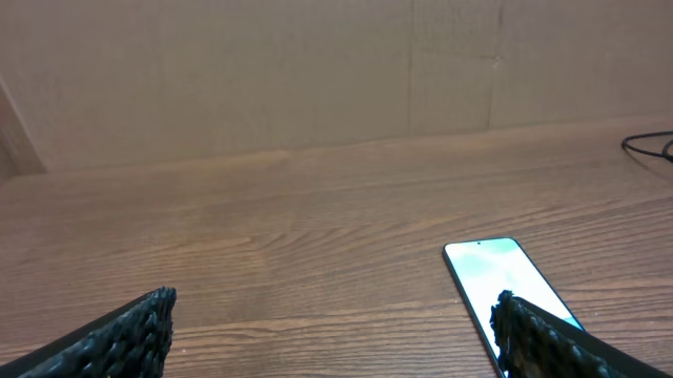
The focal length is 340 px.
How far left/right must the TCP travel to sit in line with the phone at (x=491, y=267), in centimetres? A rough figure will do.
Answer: 15 centimetres right.
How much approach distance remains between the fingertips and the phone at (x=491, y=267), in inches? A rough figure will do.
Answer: 7 inches.
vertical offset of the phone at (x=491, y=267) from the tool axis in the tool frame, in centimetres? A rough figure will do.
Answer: 14 centimetres down.
